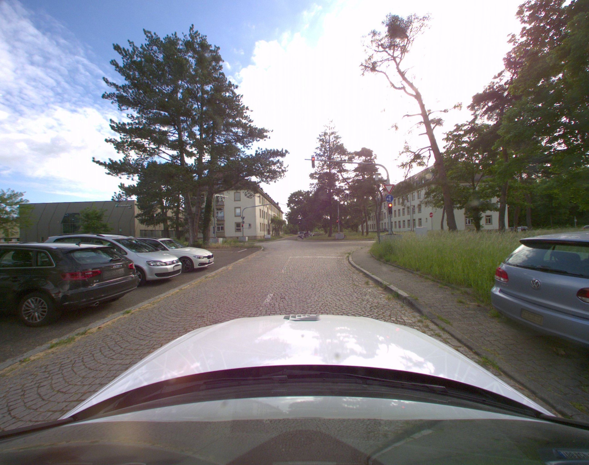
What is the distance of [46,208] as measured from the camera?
51.8 metres

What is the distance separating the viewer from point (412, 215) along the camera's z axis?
5909 centimetres

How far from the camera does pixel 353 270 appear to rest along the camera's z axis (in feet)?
29.0

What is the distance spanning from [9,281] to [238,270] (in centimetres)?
634

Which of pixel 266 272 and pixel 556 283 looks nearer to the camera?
pixel 556 283

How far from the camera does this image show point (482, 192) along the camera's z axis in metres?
22.6

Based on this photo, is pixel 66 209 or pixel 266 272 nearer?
pixel 266 272

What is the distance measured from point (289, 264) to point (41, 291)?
7.79m

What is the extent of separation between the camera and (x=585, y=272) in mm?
2298

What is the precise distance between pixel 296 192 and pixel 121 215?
42280 mm

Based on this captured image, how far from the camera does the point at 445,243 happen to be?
6.91 metres

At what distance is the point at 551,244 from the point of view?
109 inches

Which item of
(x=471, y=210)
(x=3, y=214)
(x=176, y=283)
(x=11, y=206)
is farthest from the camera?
(x=11, y=206)

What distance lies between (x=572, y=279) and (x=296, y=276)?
20.2 feet

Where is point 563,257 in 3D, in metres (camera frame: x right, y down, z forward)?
(3.15, 0.31, 2.62)

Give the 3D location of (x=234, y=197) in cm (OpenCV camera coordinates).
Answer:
(-1477, -765, 5062)

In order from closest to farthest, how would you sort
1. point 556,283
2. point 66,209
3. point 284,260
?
1. point 556,283
2. point 284,260
3. point 66,209

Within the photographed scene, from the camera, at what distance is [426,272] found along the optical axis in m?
6.61

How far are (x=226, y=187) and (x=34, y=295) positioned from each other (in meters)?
17.1

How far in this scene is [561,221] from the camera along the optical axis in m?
70.5

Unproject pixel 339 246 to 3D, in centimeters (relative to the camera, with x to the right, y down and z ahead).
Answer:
(404, 156, 2200)

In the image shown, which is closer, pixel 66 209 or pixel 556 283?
pixel 556 283

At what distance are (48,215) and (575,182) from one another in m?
85.7
